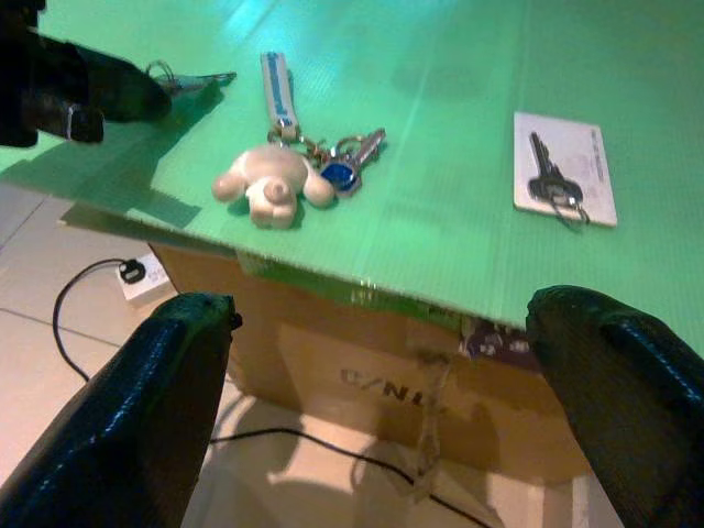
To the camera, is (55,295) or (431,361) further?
(55,295)

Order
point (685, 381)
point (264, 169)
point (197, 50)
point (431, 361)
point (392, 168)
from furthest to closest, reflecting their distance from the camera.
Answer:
point (431, 361)
point (197, 50)
point (392, 168)
point (264, 169)
point (685, 381)

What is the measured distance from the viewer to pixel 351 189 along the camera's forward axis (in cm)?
22.9

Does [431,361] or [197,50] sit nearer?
[197,50]

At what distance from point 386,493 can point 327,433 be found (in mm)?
121

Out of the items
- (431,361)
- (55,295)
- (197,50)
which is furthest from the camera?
(55,295)

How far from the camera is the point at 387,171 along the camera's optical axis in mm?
240

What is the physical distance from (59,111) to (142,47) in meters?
0.151

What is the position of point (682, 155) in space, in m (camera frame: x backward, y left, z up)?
(-0.254, -0.189, 0.062)

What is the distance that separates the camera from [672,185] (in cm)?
24.0

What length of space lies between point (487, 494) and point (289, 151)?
2.059ft

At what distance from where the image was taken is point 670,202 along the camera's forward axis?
233 millimetres

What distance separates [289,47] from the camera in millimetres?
302

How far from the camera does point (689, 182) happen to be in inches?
9.54

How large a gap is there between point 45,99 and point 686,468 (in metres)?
0.214

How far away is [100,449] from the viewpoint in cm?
5.6

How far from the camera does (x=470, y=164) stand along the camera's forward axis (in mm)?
245

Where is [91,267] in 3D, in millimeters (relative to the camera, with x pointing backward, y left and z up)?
(-832, 481, -8)

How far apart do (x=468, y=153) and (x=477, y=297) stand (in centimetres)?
9.2

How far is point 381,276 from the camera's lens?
8.05 inches

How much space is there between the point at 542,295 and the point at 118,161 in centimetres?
22.6

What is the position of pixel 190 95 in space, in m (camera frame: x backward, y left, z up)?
(-0.268, 0.096, 0.101)
